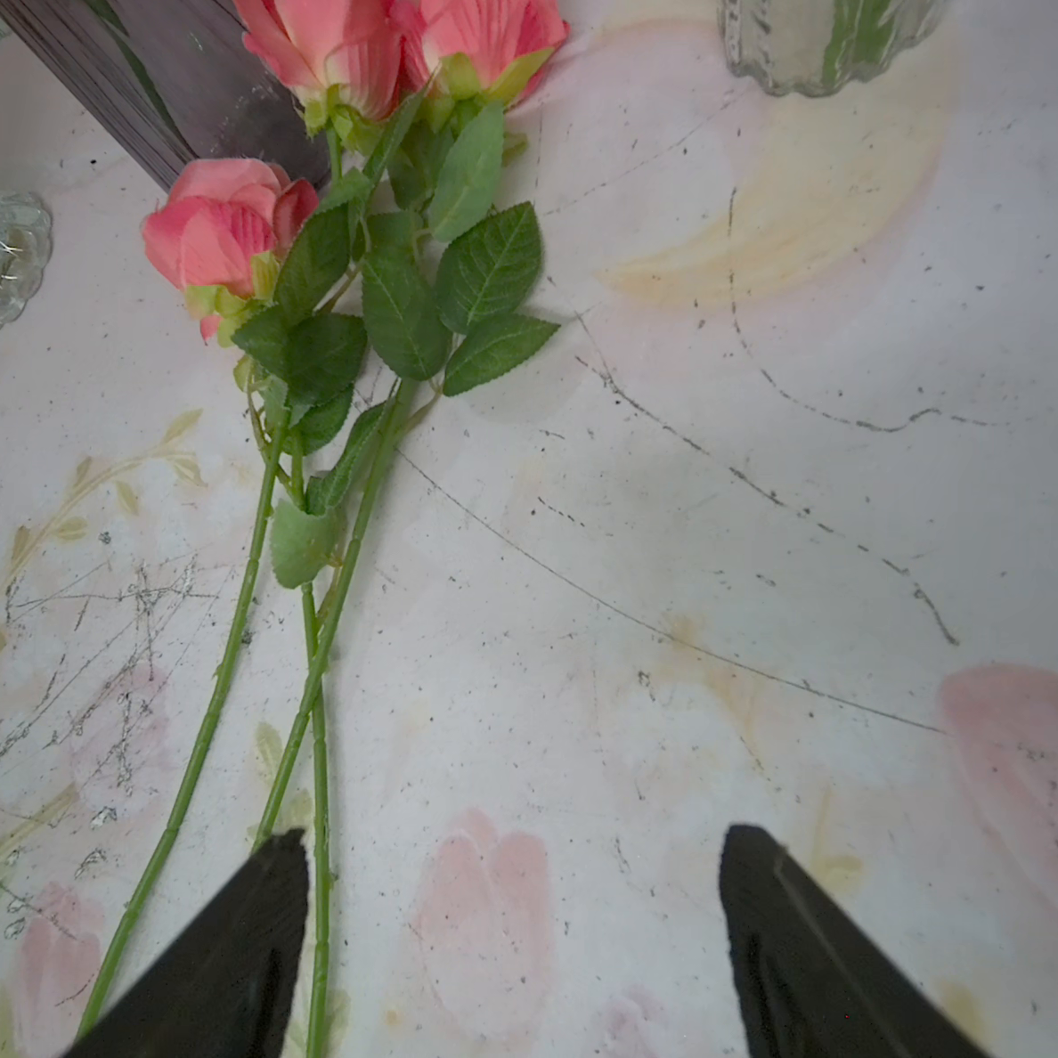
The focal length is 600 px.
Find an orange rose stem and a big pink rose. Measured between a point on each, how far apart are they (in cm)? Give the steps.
Orange rose stem: at (276, 453), depth: about 26.0 cm
Big pink rose: at (323, 45), depth: about 22.9 cm
Difference across the image: about 14.5 cm
Depth difference = 26.0 - 22.9 = 3.1 cm
Distance = sqrt(difference across the image^2 + depth difference^2) = sqrt(14.5^2 + 3.1^2) = 14.8 cm
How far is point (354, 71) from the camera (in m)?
0.23
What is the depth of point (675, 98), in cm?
24.3
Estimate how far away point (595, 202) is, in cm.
24.8
